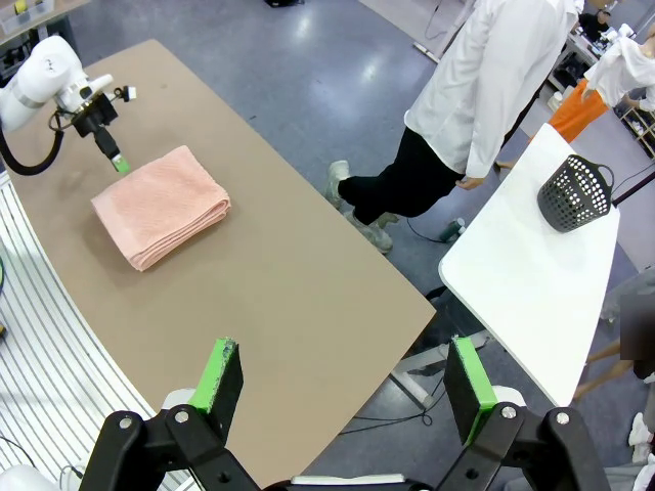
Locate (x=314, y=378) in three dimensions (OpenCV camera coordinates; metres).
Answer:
(-0.028, 0.250, 0.698)

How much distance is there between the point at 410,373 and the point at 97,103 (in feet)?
5.58

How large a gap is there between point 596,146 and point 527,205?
3.40m

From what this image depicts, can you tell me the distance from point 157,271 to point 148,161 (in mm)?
284

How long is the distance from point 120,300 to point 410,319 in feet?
2.05

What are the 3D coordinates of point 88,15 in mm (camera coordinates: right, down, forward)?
(-1969, -1934, 2105)

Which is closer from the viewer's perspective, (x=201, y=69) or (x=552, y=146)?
(x=552, y=146)

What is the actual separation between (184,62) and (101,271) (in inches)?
79.44

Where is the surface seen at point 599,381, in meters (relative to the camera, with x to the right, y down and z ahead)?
(1.643, 0.786, 1.719)

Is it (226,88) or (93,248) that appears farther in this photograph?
(226,88)

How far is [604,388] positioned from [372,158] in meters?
2.34

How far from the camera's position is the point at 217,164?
0.84 m

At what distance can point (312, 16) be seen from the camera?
9.062 ft

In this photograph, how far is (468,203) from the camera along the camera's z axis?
2.31m

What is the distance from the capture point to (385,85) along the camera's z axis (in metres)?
2.57

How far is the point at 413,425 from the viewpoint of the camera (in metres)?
1.63

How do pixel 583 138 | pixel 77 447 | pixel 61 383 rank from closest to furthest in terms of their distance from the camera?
1. pixel 77 447
2. pixel 61 383
3. pixel 583 138

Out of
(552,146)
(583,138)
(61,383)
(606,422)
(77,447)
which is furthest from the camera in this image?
(583,138)

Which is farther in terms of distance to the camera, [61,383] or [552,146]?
[552,146]

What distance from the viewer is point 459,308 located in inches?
55.19

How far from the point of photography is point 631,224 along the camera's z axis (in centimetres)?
300.7

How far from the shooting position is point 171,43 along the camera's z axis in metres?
2.17

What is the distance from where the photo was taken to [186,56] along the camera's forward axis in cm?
214.4
